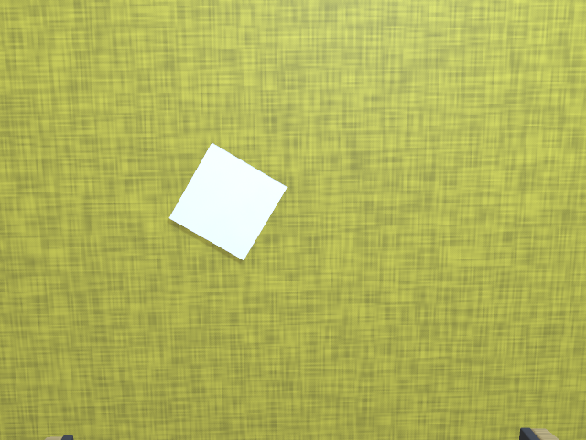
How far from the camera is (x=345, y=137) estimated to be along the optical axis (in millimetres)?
383

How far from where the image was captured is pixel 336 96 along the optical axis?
0.377 m

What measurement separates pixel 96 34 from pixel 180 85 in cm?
6.6

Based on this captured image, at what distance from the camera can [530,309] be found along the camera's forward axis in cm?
41.4

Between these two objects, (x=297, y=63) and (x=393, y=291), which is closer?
(x=297, y=63)

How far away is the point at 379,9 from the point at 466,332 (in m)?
0.245

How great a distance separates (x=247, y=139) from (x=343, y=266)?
11.7 centimetres

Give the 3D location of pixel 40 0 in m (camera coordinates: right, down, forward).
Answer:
(-0.170, -0.148, 0.353)

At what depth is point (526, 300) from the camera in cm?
41.3

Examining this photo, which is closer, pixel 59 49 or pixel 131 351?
pixel 59 49

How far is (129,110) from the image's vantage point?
36.9 centimetres

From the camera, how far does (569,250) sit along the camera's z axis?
0.408 m

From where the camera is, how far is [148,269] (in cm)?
38.9

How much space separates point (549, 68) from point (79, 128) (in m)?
0.334

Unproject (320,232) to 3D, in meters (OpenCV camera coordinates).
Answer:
(0.020, 0.009, 0.393)

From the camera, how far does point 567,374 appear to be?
426mm
